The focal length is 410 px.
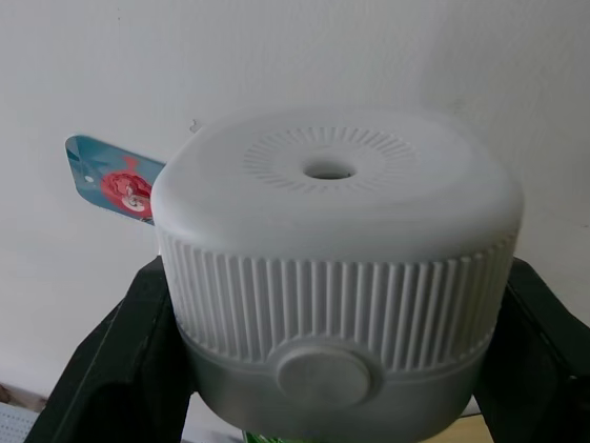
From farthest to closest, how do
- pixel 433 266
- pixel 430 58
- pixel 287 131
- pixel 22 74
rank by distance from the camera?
pixel 22 74 > pixel 430 58 > pixel 287 131 > pixel 433 266

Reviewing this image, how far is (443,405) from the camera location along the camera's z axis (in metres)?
0.067

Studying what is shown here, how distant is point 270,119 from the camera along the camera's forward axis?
82 millimetres

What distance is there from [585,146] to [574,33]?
0.056 m

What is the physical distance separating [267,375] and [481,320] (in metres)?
0.033

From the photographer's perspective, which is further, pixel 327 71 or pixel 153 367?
pixel 327 71

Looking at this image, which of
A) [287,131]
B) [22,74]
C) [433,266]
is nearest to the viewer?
[433,266]

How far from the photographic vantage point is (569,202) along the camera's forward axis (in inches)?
8.12

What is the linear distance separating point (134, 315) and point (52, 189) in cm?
26.6

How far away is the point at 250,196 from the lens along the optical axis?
0.196ft

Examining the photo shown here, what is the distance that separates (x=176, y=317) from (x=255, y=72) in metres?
0.143

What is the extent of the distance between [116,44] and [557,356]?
20.3cm

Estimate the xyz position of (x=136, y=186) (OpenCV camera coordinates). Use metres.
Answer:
(-0.101, -0.022, 0.261)

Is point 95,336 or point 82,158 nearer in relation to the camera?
point 95,336

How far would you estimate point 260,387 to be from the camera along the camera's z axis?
0.065 metres

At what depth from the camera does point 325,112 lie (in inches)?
3.28

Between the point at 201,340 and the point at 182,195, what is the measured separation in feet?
0.075

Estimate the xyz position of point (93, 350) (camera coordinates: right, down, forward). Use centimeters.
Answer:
(-3.0, 1.9, 6.1)

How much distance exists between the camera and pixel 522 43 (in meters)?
0.151

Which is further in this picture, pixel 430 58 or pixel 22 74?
pixel 22 74

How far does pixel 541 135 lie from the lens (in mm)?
180

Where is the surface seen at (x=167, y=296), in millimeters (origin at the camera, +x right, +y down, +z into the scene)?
(-22, 13, 70)

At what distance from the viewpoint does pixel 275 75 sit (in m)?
0.183
